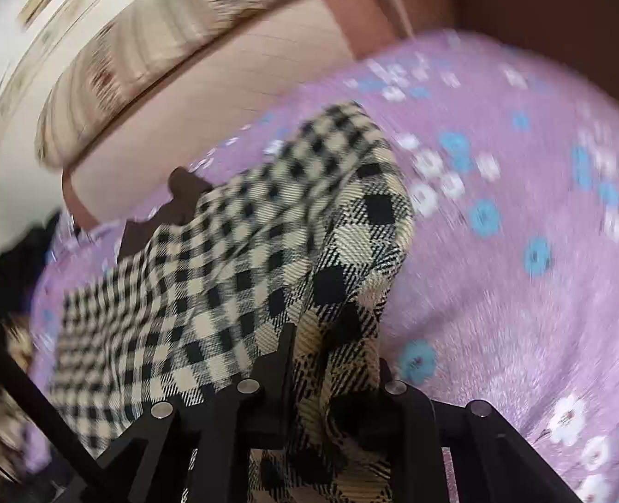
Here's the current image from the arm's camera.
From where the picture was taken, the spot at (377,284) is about 9.2 centimetres away.
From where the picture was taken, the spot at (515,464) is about 4.0 centimetres away.
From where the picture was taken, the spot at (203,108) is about 43.2 centimetres away.
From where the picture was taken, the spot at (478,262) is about 14.5 centimetres away.
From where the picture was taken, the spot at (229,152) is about 39.0 centimetres away.
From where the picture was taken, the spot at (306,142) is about 22.1 centimetres away.
